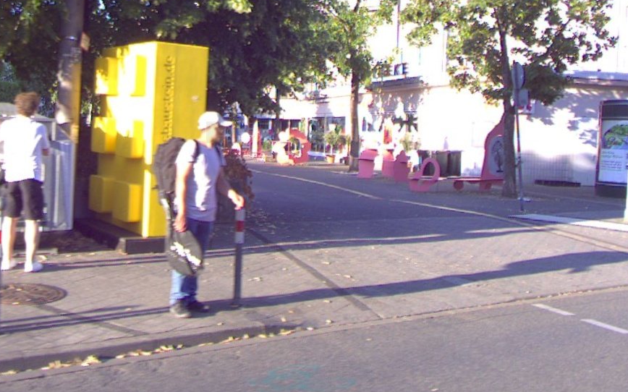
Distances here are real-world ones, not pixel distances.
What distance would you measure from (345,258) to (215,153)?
3.16 meters

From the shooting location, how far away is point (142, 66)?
8199mm

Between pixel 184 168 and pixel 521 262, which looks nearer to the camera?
pixel 184 168

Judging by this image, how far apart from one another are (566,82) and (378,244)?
20.3 m

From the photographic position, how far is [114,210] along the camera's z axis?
8.45 meters

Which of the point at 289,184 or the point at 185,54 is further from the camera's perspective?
the point at 289,184

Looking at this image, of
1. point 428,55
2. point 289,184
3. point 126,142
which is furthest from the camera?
point 428,55

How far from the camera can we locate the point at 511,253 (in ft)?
34.3

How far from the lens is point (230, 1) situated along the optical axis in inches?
360

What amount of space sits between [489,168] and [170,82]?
53.5 ft

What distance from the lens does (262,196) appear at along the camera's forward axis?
48.9 ft

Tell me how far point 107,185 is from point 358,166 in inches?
725

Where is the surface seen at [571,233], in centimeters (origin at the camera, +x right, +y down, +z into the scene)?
(415, 56, 1303)

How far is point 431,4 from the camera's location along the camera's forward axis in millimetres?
22480

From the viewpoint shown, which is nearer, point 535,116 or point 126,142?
point 126,142

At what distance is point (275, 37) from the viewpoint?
11.6 m

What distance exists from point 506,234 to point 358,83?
25382mm

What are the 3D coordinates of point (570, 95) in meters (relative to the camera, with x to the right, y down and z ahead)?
(9.10, -3.58, 28.24)

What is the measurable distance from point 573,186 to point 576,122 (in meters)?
5.52

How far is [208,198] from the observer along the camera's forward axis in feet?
19.7

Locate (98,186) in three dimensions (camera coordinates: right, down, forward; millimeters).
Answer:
(-2754, -93, 8852)

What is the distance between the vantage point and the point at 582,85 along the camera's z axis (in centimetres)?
2843

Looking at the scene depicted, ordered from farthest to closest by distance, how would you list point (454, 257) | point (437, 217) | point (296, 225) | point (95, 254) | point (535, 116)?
1. point (535, 116)
2. point (437, 217)
3. point (296, 225)
4. point (454, 257)
5. point (95, 254)
